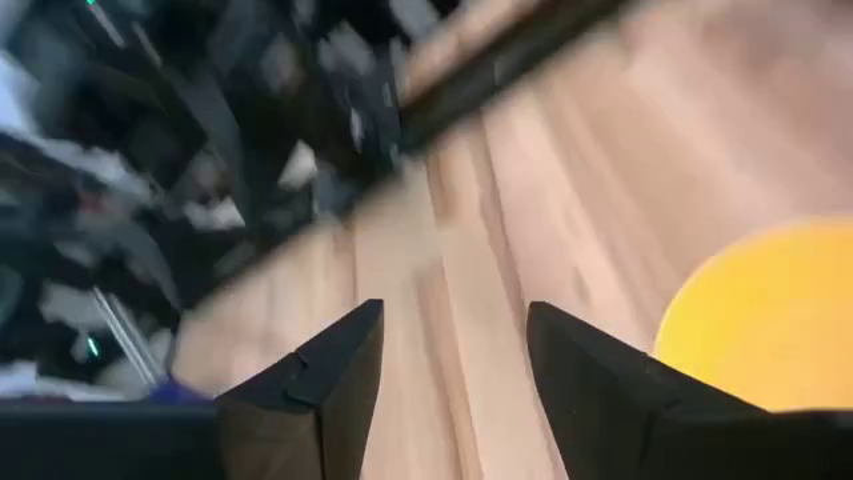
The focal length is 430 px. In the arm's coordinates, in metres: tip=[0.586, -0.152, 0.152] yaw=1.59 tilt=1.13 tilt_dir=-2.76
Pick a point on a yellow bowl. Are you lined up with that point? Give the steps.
Yellow bowl: at (756, 327)
Spot straight below the gripper: (634, 431)
Offset right in the picture ≈ 0.062 m
Offset up in the picture ≈ 0.026 m
Picture right, in the arm's axes = (cos(yaw), sin(yaw)) = (cos(1.59), sin(1.59)) = (-0.019, 1.000)
Picture up, in the arm's axes = (-sin(yaw), cos(yaw)) = (-1.000, -0.019)
Move = offset right × picture right + offset up × picture up = 0.062 × (-0.019, 1.000) + 0.026 × (-1.000, -0.019) = (-0.027, 0.062) m
New position = tip + move = (0.586, -0.152) + (-0.027, 0.062) = (0.559, -0.090) m
Length of the move = √((-0.027)² + 0.062²) = 0.068 m
Lined up (within 0.02 m)? 0.068 ≥ 0.02, so no
